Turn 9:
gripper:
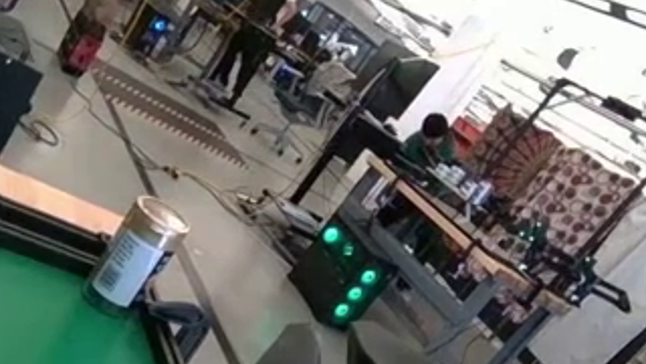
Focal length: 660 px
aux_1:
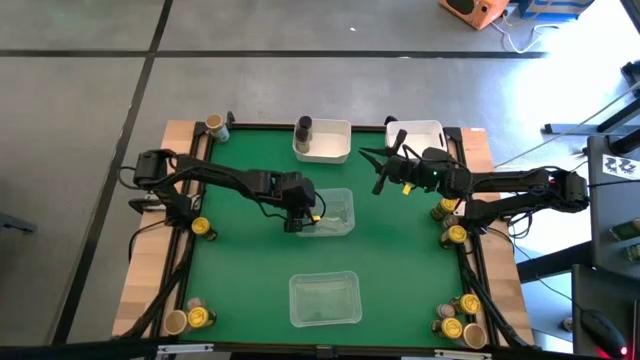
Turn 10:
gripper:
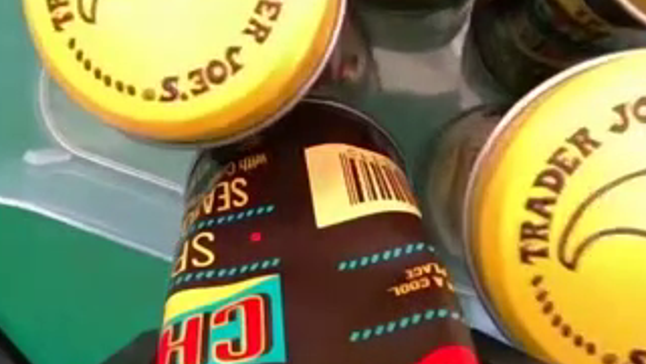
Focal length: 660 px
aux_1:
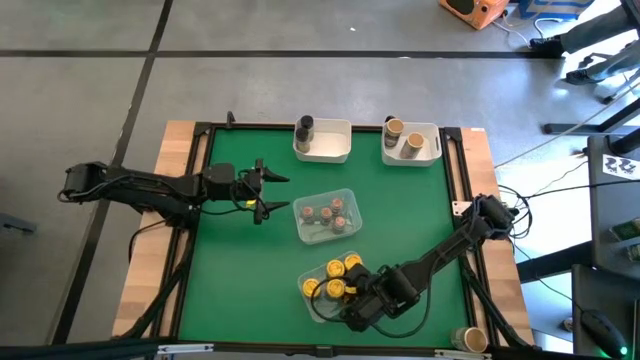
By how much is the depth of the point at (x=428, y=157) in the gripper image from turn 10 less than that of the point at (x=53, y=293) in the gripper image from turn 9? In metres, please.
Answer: 0.40 m
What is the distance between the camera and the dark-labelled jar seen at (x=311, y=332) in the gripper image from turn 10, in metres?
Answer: 0.08 m
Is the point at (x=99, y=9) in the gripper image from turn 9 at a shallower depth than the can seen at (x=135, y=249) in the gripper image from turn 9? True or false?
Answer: False
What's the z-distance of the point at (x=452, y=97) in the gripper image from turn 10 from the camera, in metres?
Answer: 0.20 m
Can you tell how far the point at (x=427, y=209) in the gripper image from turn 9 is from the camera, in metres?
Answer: 3.50 m
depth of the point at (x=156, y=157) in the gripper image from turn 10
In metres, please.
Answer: 0.22 m
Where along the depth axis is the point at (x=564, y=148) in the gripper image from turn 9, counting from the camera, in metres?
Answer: 3.80 m
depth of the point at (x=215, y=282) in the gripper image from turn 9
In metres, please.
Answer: 3.24 m
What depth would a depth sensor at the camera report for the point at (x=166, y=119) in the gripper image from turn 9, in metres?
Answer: 5.14 m
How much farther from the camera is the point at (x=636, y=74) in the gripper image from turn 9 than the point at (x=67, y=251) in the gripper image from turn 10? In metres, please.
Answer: 4.64 m
